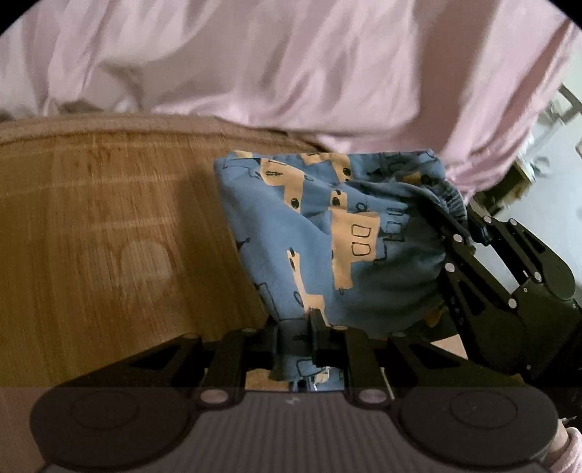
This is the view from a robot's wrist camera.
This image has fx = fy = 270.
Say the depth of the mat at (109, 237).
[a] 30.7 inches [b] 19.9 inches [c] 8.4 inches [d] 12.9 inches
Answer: [c]
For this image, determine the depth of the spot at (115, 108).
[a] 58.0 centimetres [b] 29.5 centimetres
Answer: [b]
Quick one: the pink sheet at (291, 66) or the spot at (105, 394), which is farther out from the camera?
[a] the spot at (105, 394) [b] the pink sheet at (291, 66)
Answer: [b]
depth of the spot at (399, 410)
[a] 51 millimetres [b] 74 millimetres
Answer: [a]
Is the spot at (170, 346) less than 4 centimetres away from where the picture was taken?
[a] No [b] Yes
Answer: [a]
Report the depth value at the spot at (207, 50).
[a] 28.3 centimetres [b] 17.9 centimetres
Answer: [a]
